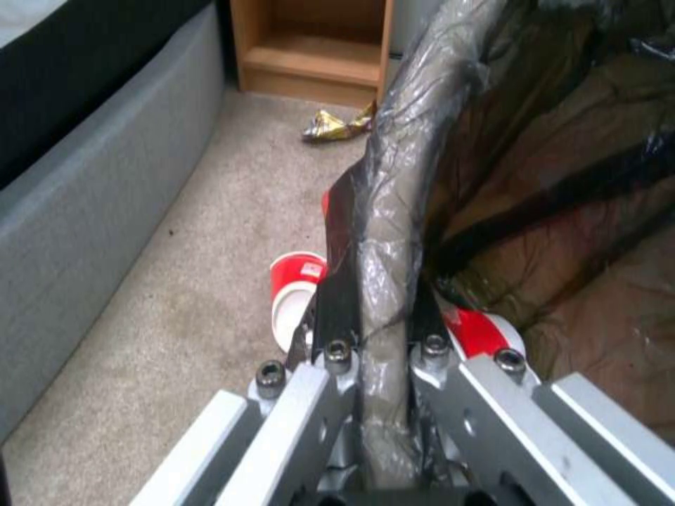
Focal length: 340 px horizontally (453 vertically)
Report the depth value at the spot at pixel (168,333). Use cm. Digits only.
52.1

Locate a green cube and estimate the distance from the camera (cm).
not in the image

Roughly how far is the spot at pixel (106,284) from the red cup @ (294,291) in the actual scene? Use cm. Digits only.
30.1

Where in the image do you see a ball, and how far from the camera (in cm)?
not in frame

